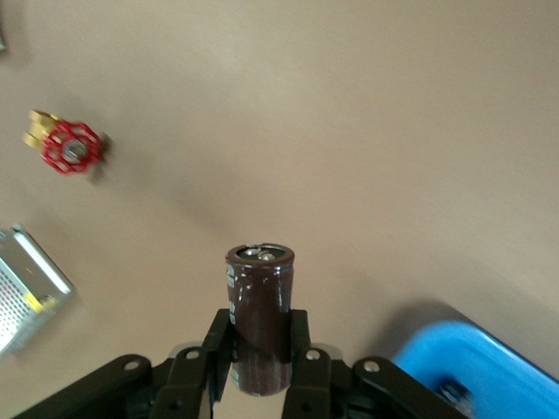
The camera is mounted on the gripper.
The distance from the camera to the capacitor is 5.5 inches.
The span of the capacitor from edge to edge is 1.0 inches.
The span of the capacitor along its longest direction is 2.6 inches.
